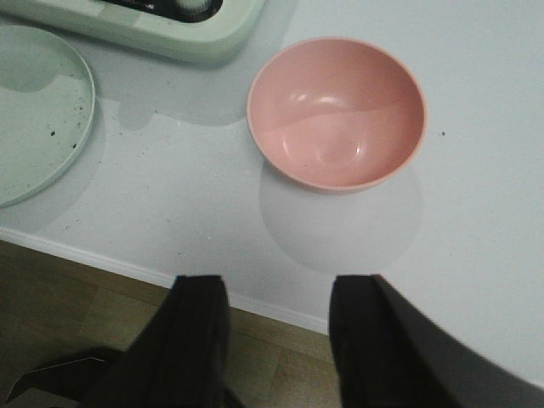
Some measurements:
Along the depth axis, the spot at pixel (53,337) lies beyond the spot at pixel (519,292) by 28.3 inches.
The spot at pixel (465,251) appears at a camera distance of 13.2 inches.
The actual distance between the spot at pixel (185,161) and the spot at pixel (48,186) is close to 4.6 inches.
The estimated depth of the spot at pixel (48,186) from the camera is 14.0 inches.
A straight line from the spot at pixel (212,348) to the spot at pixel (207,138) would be 11.9 inches long.
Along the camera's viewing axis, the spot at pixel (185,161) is 14.3 inches out.
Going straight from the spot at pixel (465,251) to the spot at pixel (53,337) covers 40.8 inches.
